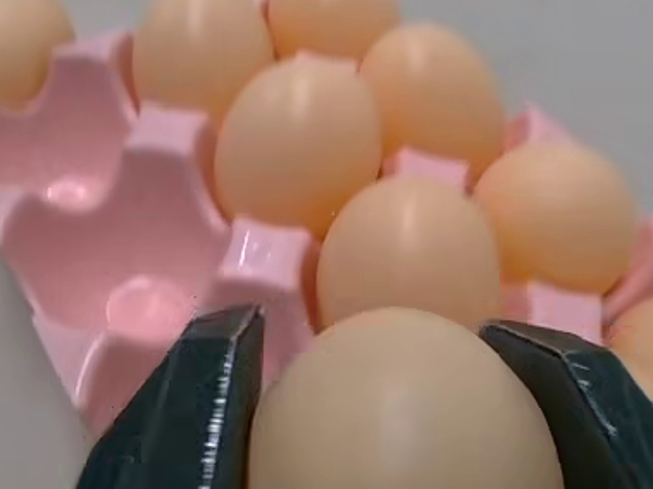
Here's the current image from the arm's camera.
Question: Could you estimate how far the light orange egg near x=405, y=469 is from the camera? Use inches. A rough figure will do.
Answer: About 3 in.

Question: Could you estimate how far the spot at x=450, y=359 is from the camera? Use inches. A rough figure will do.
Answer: About 3 in.

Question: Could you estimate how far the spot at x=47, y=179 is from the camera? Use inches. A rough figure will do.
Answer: About 7 in.

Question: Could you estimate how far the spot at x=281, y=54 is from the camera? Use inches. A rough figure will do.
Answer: About 8 in.

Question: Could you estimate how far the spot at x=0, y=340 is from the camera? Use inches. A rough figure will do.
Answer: About 7 in.

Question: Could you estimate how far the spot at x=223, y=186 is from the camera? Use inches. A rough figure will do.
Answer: About 6 in.

